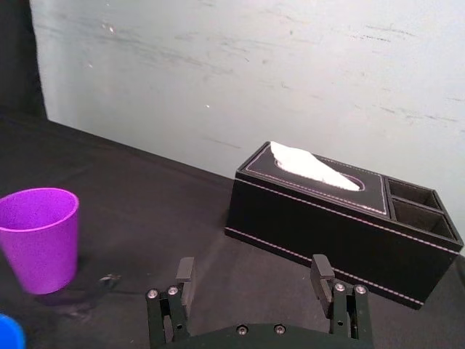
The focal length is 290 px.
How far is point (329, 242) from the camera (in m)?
0.318
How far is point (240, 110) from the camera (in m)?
0.720
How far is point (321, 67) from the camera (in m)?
0.612
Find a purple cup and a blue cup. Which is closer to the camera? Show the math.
Purple cup: at (38, 216), depth ~ 27.1 cm
Blue cup: at (15, 331), depth ~ 15.2 cm
Compare the depths: 15.2 < 27.1
Closer to the camera: blue cup
